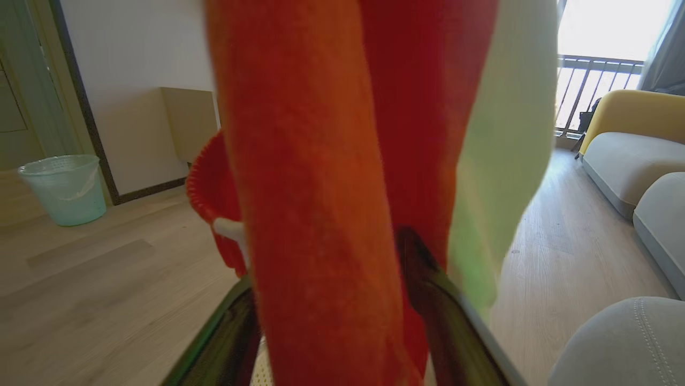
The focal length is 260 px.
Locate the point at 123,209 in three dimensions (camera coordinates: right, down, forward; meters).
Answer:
(-1.022, 0.087, 1.224)

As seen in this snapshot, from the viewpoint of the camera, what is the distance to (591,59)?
2.50 metres

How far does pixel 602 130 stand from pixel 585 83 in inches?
38.36

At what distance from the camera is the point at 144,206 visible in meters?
1.26

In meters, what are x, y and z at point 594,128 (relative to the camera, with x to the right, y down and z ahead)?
(2.035, -0.506, 2.059)

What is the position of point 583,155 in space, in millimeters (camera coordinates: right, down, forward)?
(2011, -301, 2143)

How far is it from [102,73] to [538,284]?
186.6 cm

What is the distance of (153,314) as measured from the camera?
70.6 centimetres

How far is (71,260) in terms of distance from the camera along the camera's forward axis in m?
0.89

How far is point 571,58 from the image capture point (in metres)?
2.59

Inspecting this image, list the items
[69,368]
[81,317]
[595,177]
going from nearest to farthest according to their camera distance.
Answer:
1. [69,368]
2. [81,317]
3. [595,177]

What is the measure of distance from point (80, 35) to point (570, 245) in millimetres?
2166

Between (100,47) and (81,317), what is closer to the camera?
(81,317)

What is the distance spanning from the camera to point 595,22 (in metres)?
2.39

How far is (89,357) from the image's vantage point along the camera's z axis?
591mm

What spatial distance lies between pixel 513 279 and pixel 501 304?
0.504 feet

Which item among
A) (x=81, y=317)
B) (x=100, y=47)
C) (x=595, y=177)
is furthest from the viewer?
(x=595, y=177)

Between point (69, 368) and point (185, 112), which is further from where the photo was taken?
point (185, 112)

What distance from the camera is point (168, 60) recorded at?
4.155 ft

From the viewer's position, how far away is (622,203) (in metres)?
1.30

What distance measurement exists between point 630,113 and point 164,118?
10.018ft

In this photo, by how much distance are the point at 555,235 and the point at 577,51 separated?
253.1cm
